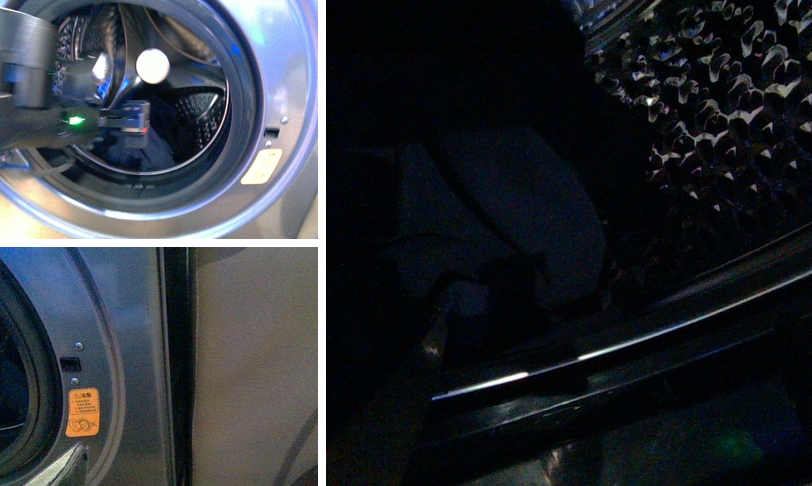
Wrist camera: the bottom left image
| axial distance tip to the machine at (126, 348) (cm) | 16.7 |
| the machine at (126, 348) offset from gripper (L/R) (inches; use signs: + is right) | -2.1 |
